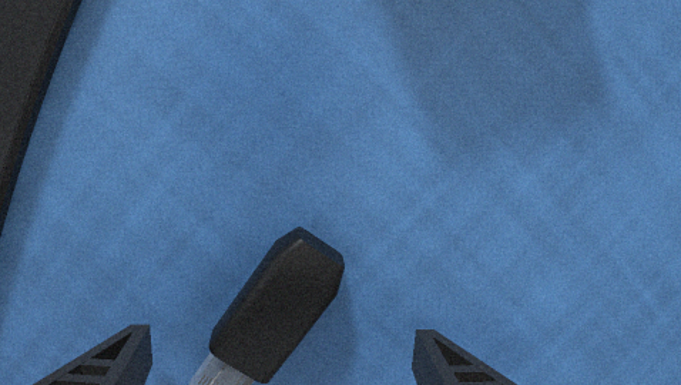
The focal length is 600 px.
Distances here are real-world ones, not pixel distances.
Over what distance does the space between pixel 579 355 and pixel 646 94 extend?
7.3 cm

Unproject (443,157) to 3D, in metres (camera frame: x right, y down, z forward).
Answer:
(0.024, -0.008, 0.139)

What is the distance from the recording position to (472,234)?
0.472 feet

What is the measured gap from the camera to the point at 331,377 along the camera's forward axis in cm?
15.0

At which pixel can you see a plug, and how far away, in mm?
(268, 318), 130 mm

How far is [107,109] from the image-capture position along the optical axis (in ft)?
0.426

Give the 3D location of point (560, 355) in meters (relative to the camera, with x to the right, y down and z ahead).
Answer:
(0.062, 0.044, 0.154)

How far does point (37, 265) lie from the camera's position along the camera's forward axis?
136 mm

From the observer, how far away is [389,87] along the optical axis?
0.134m

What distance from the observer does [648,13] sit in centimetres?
13.5

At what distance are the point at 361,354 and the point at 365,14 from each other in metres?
0.083

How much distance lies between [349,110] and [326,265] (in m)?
0.035

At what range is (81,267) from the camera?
0.138 m

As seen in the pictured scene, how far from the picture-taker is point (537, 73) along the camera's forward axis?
13.6 cm
